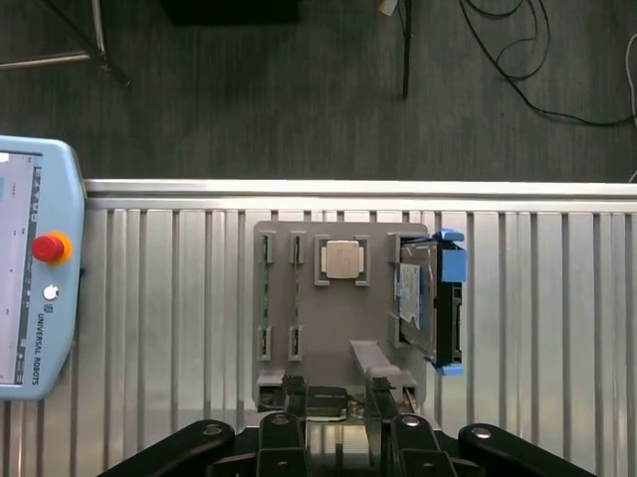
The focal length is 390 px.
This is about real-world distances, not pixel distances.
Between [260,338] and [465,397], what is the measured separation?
0.260 metres

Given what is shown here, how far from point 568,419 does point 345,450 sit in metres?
0.277

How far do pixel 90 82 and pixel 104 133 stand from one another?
0.605ft

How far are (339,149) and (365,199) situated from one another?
0.885 meters

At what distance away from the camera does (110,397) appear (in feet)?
1.530

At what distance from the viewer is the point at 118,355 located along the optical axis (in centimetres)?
46.8

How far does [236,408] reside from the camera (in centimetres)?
46.8

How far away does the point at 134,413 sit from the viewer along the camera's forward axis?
1.528 ft

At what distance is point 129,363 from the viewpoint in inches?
18.42

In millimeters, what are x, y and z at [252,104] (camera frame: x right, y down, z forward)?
(-222, -470, 1328)

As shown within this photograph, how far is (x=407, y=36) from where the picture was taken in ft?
3.946

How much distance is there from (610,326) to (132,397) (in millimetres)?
592

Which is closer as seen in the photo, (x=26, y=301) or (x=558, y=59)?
(x=26, y=301)

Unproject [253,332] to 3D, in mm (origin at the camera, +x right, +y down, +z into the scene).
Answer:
(-77, 106, 466)

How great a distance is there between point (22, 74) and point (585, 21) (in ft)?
6.471

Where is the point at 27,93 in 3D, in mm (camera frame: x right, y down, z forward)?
(-987, -508, 1316)

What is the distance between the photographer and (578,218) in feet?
1.589

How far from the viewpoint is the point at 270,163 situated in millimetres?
1318

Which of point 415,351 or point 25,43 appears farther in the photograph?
point 25,43

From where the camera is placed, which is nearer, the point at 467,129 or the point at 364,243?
the point at 364,243

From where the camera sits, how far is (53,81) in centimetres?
131.8
